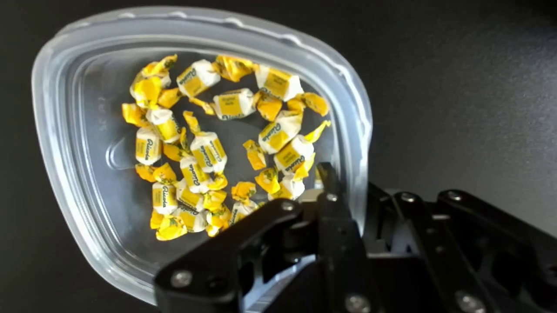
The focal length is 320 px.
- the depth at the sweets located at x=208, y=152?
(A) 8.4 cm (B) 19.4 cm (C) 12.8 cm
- (B)
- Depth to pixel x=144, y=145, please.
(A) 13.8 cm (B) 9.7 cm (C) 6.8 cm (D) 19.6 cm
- (D)
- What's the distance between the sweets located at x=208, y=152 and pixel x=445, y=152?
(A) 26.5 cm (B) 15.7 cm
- (B)
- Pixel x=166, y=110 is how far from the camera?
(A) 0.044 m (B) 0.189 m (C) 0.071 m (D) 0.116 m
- (B)
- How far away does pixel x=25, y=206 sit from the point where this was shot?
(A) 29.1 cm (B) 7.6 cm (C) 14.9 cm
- (A)
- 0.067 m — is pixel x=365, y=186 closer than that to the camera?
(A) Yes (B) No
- (B)
